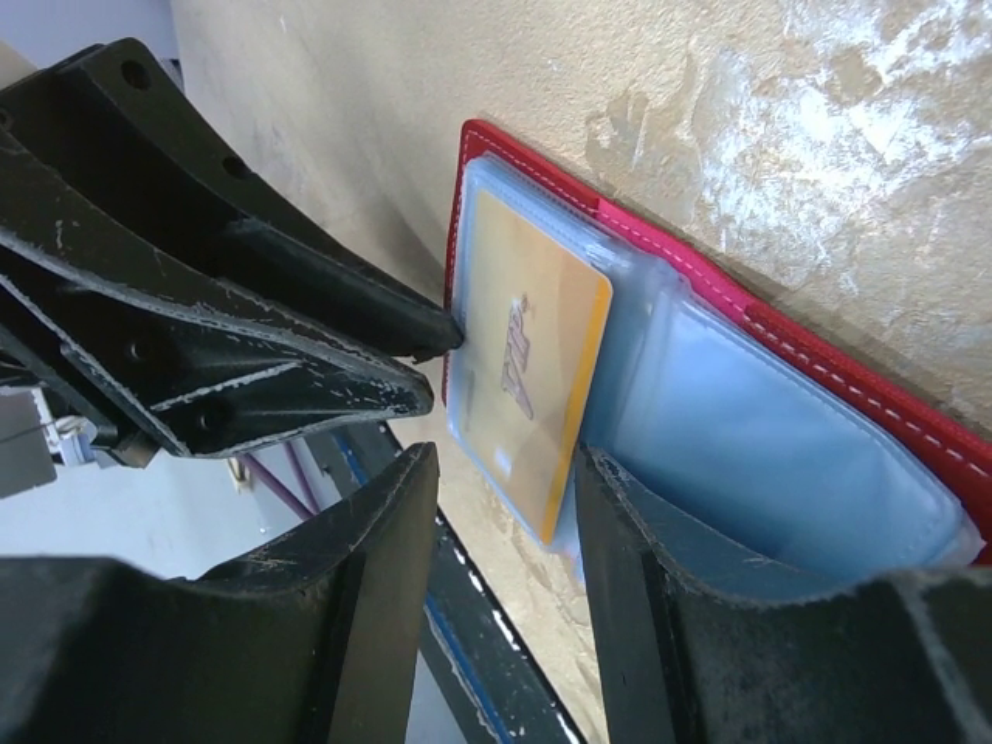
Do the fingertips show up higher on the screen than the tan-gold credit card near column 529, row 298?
no
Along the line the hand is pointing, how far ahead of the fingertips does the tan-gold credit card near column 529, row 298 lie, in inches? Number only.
1.1
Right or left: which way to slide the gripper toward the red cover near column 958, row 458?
right
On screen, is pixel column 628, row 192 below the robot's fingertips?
no
